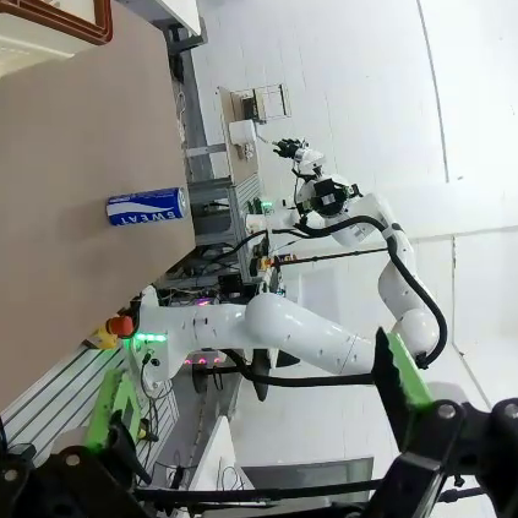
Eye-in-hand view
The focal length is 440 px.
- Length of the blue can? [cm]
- My estimate is 13.4 centimetres.
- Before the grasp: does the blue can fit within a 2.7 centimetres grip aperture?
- No.
